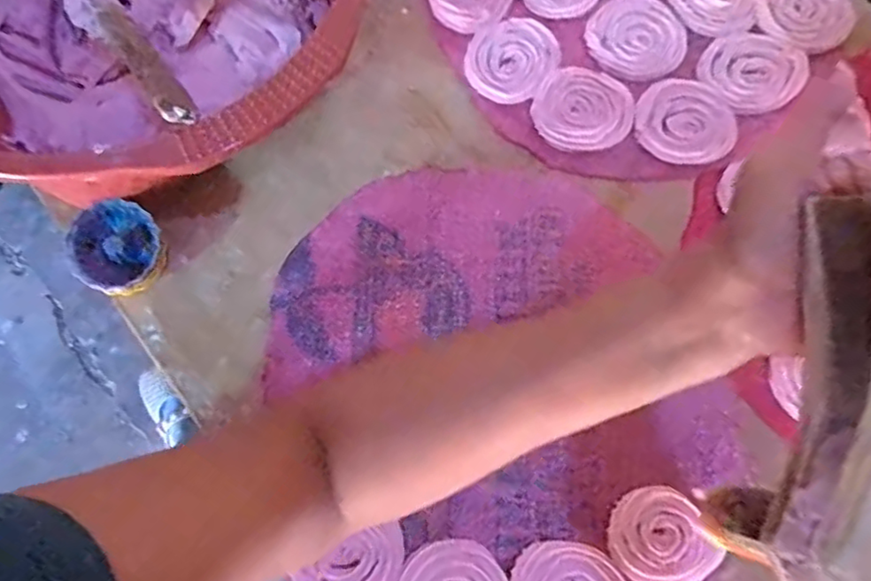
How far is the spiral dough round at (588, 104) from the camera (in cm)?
49.5
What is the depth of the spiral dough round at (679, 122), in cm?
49.2
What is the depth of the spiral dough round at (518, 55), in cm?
50.5
